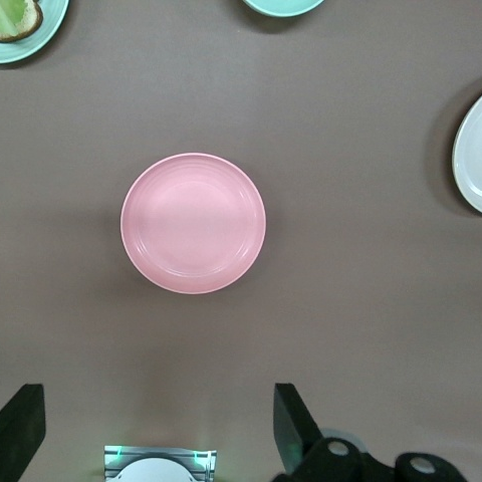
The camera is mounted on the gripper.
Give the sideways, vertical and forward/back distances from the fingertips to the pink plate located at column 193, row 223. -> 0.8 inches right, 2.3 inches up and 15.5 inches forward
